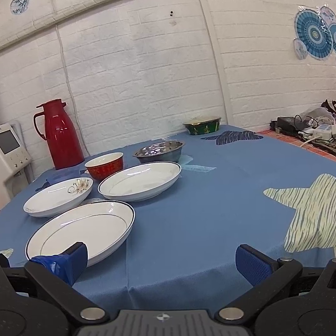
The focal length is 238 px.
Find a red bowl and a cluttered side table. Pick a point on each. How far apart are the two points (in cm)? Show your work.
Red bowl: pixel (105, 166), depth ~ 57.3 cm
Cluttered side table: pixel (332, 135), depth ~ 79.4 cm
Difference across the image ~ 86.9 cm
Depth difference = 79.4 - 57.3 = 22.1 cm
Distance = sqrt(difference across the image**2 + depth difference**2) = sqrt(86.9**2 + 22.1**2) = 89.7 cm
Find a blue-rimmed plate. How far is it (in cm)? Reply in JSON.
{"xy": [82, 231], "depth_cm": 36.4}
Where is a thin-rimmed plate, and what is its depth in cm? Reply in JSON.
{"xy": [140, 180], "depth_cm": 53.1}
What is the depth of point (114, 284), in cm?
24.7
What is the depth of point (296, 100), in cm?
107.2
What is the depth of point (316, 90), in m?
1.06
